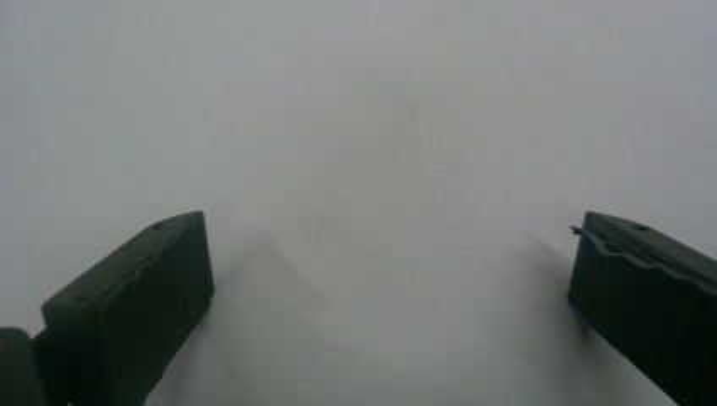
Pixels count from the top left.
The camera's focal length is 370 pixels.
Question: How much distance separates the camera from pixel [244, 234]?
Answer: 10.5cm

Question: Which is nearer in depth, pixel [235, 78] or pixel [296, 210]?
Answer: pixel [296, 210]

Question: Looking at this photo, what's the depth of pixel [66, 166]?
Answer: 11.4cm

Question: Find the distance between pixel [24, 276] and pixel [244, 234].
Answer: 6.0cm

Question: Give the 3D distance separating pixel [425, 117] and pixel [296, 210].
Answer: 5.3cm

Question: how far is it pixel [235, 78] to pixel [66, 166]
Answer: 6.0cm

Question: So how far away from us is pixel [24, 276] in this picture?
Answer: 9.9cm

